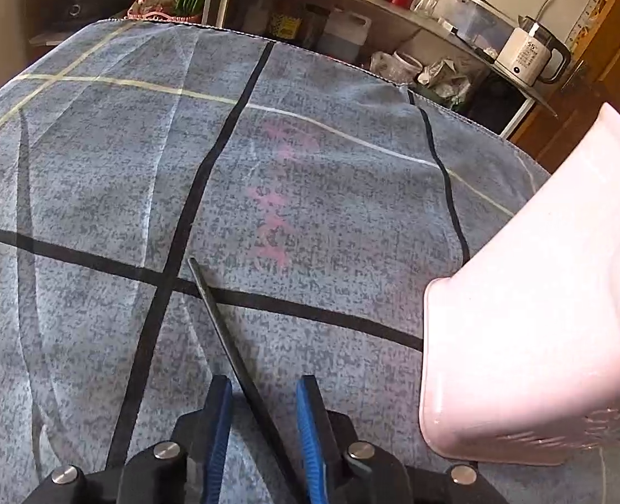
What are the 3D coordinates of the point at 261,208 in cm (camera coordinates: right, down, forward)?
(-2.4, -2.2, 17.1)

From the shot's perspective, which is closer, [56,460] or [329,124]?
[56,460]

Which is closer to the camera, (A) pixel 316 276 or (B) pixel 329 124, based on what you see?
(A) pixel 316 276

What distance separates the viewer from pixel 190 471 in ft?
0.21

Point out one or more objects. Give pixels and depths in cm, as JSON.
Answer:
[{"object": "pink utensil holder", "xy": [547, 326], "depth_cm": 9.6}, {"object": "black chopstick", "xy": [248, 382], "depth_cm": 12.1}, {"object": "blue checked tablecloth", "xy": [77, 177], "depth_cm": 14.6}]

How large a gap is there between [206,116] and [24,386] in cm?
18.8

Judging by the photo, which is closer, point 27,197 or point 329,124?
point 27,197

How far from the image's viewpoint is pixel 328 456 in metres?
0.07

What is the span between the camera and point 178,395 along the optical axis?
0.11 meters

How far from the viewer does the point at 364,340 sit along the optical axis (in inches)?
5.82

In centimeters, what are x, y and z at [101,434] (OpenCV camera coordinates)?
(-7.2, 6.2, 9.0)

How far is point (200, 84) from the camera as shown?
0.758ft

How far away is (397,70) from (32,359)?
4.599 feet

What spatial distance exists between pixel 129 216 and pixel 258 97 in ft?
0.48

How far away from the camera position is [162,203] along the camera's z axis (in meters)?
0.15

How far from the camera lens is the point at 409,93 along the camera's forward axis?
1.145 ft

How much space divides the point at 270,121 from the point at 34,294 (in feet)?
0.59

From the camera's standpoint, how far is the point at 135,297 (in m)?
0.12
